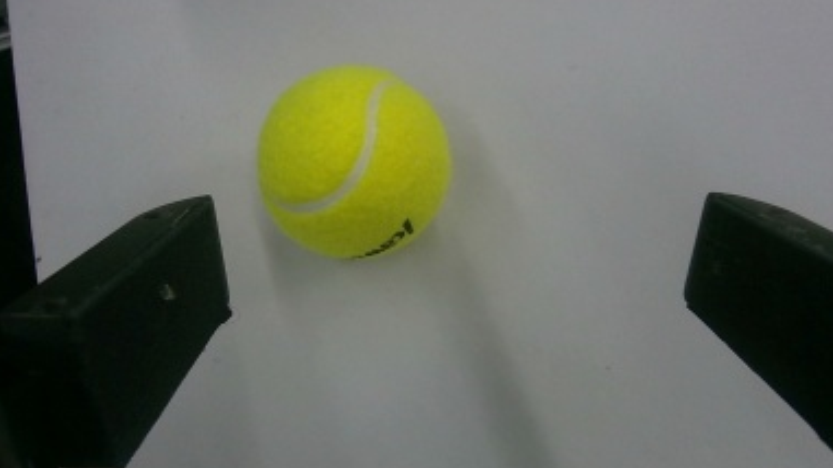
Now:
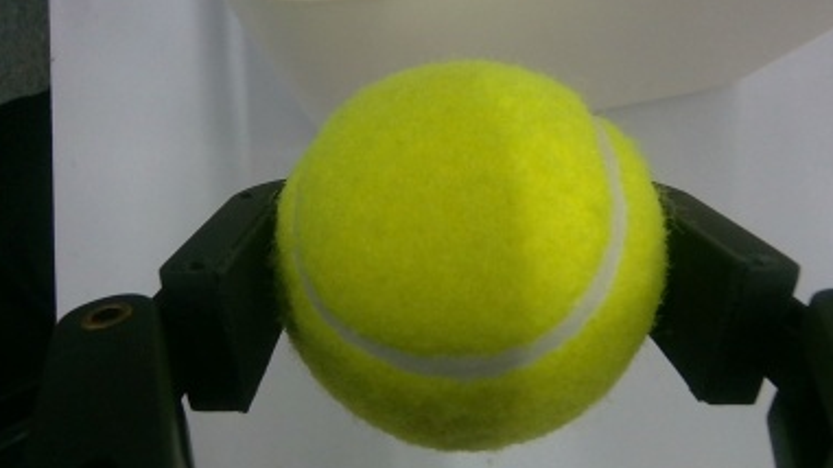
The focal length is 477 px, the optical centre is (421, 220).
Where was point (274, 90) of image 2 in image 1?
out of view
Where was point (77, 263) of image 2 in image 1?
[42, 93]
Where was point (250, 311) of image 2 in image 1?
on the gripper
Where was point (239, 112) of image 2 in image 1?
out of view
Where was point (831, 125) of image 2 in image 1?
out of view
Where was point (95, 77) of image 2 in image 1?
out of view
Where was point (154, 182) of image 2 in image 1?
[119, 13]
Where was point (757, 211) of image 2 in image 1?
out of view
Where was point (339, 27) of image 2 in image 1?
out of view
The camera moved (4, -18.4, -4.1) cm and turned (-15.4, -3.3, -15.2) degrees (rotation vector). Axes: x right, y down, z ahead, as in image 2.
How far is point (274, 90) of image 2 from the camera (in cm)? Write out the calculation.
Match in image 1: out of view, so can't triangulate
Estimated depth ≈ 25.8 cm
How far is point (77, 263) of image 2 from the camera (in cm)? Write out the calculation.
Match in image 1: (42, 93)
Lens distortion: small
Without the rotation = (42, 93) rotated by (15.4, 3.3, 15.2) degrees = (102, -155)
Parallax in y = -155 - 263 = -418 px
Pixels from centre = -155 - 220 = -375 px
Depth = (focal length * move down - pixels from centre * move ahead) / parallax = (477 * (-18.4) - (-375) * (-4.1)) / (-418) = (-8776.8 - 1537.5) / (-418) = -10314.3 / (-418) = 24.7 cm
